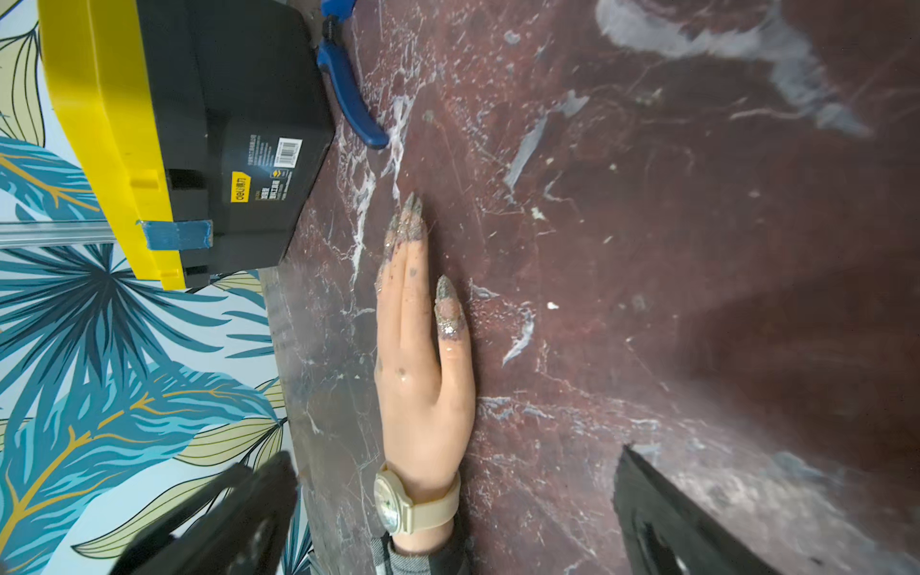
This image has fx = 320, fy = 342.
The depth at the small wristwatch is 19 cm.
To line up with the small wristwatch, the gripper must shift left.
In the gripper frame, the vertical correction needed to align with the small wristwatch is 11 cm down.
